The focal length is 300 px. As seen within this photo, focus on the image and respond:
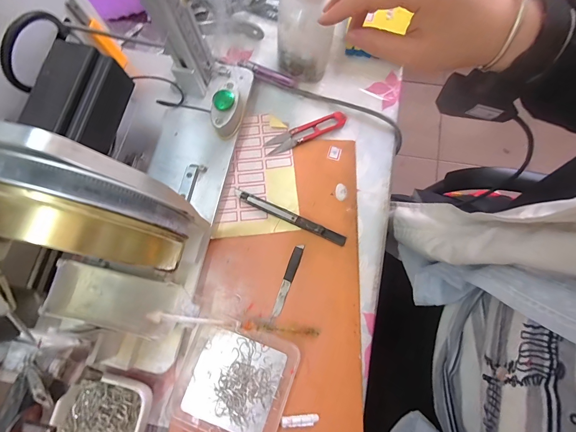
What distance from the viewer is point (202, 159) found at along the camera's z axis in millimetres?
343

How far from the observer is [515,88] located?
0.864 ft

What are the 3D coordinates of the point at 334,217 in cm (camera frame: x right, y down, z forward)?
(5.2, 0.1, 34.1)

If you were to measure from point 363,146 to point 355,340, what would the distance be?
21.7 centimetres

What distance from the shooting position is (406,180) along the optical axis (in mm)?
1035

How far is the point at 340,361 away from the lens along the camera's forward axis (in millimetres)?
304

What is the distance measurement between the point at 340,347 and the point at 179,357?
6.47 inches

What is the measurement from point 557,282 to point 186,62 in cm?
37.0

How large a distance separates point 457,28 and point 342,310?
265 mm

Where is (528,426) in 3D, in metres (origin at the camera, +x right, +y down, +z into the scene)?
(0.160, 0.140, 0.202)

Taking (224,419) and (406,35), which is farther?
(224,419)

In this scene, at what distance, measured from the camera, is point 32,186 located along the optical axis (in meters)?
0.143

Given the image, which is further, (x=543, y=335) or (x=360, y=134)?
(x=360, y=134)

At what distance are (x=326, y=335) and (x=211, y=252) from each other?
0.150m

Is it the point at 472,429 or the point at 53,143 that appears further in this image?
the point at 472,429

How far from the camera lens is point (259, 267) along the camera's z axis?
333mm

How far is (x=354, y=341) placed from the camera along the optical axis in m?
0.310

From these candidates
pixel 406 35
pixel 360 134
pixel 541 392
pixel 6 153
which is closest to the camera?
pixel 6 153

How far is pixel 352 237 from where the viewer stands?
33.5cm

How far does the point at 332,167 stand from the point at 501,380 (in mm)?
246

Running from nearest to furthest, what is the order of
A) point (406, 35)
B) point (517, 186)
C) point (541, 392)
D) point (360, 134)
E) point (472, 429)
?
point (541, 392)
point (406, 35)
point (472, 429)
point (360, 134)
point (517, 186)

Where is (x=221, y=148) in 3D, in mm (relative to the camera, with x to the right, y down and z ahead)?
(-75, -76, 345)

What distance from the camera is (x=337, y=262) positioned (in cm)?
33.0
